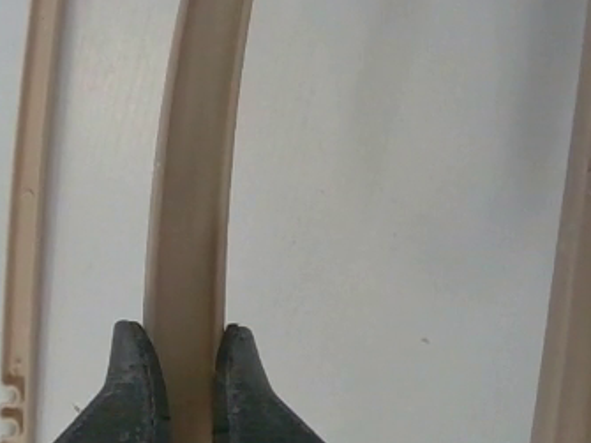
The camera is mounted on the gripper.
Prompt: Please verify whether the lens is less than 20 inches from the spot at pixel (440,131). (yes/no)
Response: yes

Prompt: Please verify whether the lens is less than 7 inches from the spot at pixel (184,235). (yes/no)
Response: yes

Prompt: Please verify whether the lens is less than 20 inches from the spot at pixel (23,216). (yes/no)
Response: yes

Prompt: Please verify whether the lens is less than 21 inches from the spot at pixel (351,410). (yes/no)
Response: yes

Prompt: Please verify whether the lens is less than 20 inches from the spot at pixel (396,165). (yes/no)
Response: yes

Prompt: Please verify whether the lens is less than 9 inches from the spot at pixel (22,279). (yes/no)
Response: no

Prompt: The spot at pixel (542,131) is less than 20 inches from camera, true? (yes/no)
Response: yes

Prompt: Distance of the spot at pixel (23,216) relative to the spot at pixel (440,131) (inches)?
Response: About 7.6 inches apart.

